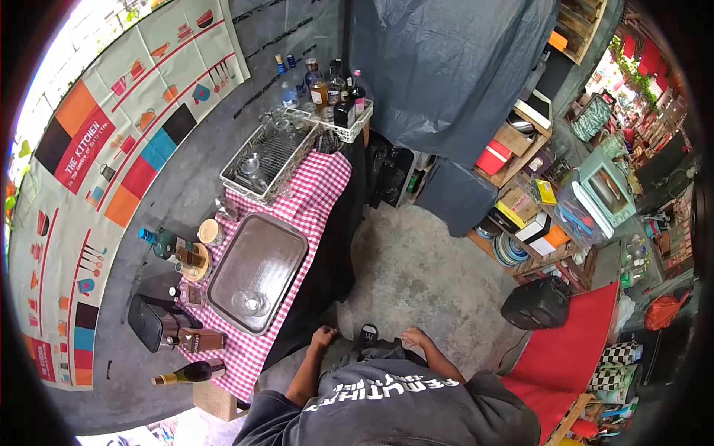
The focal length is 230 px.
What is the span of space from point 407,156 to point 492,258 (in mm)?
1012

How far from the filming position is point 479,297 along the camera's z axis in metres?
1.354

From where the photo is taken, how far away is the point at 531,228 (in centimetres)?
102.6

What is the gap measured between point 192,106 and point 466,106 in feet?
3.250

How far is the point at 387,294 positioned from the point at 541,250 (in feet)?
3.399

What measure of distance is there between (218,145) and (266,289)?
1.866 ft

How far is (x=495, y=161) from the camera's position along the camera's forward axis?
0.955 metres

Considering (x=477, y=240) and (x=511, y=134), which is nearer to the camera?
(x=511, y=134)

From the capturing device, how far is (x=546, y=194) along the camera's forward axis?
838 millimetres

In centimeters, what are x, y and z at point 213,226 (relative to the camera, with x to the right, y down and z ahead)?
(-54.6, 0.9, 74.5)

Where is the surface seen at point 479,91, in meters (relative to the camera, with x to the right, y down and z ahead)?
(0.464, -0.508, 0.677)

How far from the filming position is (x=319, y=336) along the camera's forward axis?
655mm

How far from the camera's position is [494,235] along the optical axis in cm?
143.8

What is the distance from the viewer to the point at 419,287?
142.0 centimetres

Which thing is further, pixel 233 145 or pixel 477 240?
pixel 477 240

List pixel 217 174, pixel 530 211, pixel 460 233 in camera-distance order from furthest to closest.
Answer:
pixel 460 233
pixel 530 211
pixel 217 174

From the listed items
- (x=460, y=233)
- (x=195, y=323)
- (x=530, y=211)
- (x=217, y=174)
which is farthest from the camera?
(x=460, y=233)

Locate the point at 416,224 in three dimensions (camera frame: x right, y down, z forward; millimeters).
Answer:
(404, 5, 1559)

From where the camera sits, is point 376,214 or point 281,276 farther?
point 376,214

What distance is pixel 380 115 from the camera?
1.076 meters

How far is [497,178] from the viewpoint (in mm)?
1045

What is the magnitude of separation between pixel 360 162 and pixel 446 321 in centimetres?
111.1

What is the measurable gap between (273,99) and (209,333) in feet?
3.131
